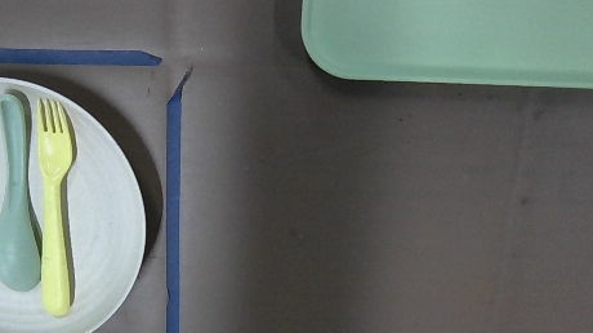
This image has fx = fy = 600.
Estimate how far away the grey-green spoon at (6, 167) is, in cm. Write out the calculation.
Actual size ~ 14.7 cm
Endpoints: (0, 98), (19, 290)
Apparent size = sqrt((19 - 0)**2 + (290 - 98)**2) = 193 px
Depth = focal length * actual size / apparent size = 600 * 14.7 / 193 = 45.7 cm
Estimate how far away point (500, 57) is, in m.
0.398
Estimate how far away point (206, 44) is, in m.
0.409
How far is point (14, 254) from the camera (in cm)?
44.5
